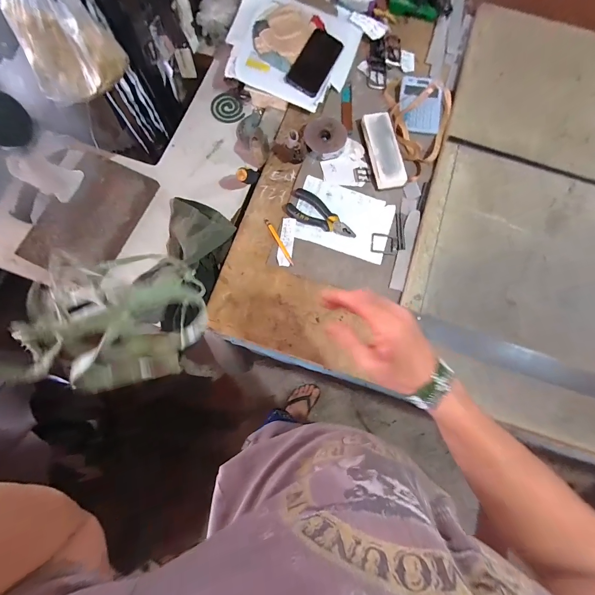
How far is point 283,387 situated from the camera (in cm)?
133.7

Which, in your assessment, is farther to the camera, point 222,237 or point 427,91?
point 427,91

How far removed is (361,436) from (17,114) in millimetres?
722

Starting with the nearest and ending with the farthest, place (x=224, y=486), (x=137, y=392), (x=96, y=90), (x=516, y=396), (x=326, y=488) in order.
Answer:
(x=326, y=488), (x=224, y=486), (x=516, y=396), (x=96, y=90), (x=137, y=392)

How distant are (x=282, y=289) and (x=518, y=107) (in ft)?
2.356

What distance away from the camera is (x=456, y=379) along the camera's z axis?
31.2 cm

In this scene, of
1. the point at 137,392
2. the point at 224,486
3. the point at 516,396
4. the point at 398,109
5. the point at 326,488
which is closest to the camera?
the point at 326,488

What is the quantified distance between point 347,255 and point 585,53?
2.542ft

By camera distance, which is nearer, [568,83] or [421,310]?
[421,310]

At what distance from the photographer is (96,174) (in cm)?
66.3

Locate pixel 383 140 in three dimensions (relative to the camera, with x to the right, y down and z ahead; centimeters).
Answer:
(19.2, -35.1, 66.7)

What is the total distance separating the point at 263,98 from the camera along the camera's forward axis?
718 mm

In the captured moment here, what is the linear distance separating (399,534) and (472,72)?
0.952 meters

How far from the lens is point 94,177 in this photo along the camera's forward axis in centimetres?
66.4

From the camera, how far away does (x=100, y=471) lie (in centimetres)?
110.6

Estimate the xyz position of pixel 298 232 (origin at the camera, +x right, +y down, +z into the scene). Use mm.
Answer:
(2, -140, 640)

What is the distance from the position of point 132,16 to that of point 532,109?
3.080ft

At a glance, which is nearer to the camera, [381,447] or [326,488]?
[326,488]

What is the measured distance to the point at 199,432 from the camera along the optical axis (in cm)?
144.5

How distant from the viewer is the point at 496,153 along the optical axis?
0.665 meters

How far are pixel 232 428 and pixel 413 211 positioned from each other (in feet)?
4.426

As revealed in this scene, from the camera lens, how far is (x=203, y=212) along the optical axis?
2.158 feet

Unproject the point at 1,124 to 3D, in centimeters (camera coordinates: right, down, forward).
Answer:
(-45.0, -26.3, 45.3)
